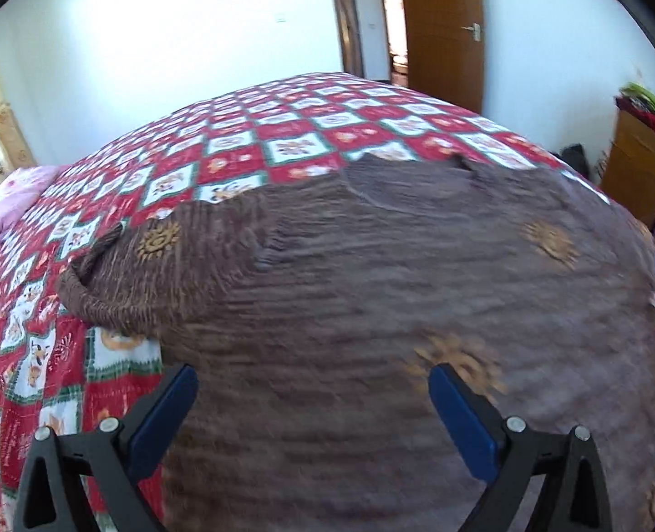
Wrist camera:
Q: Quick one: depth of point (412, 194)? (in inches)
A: Approximately 9.7 inches
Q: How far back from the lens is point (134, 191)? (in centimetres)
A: Approximately 36.1 centimetres
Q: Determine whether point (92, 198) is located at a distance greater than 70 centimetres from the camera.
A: No
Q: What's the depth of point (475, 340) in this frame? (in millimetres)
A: Approximately 141 millimetres
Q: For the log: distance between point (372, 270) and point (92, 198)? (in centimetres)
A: Approximately 58.6 centimetres
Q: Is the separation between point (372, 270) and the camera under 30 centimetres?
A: Yes
